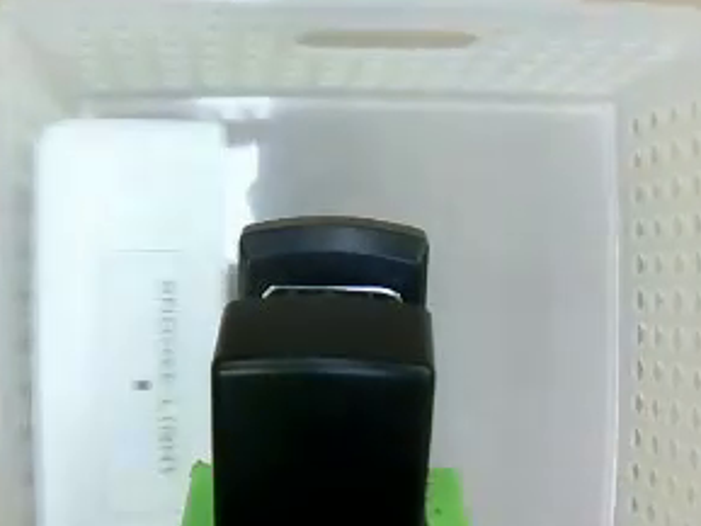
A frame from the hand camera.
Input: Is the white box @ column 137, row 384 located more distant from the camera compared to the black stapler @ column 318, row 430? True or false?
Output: True
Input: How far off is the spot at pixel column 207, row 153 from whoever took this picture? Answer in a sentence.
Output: The spot at pixel column 207, row 153 sits 22.1 cm from the camera.
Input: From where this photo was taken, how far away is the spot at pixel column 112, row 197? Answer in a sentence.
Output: The depth of the spot at pixel column 112, row 197 is 21.7 cm.
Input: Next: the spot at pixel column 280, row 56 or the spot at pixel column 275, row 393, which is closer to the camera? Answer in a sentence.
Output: When the spot at pixel column 280, row 56 and the spot at pixel column 275, row 393 are compared by distance to the camera, the closer is the spot at pixel column 275, row 393.
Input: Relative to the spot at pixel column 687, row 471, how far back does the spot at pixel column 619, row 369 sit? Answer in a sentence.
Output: In this image, the spot at pixel column 619, row 369 is behind the spot at pixel column 687, row 471 by roughly 4.8 cm.
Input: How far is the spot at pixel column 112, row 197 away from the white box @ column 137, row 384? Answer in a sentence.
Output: The vector from the spot at pixel column 112, row 197 to the white box @ column 137, row 384 has a length of 4.8 cm.
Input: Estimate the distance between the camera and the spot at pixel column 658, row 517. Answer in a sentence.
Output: The distance from the camera to the spot at pixel column 658, row 517 is 27.3 cm.
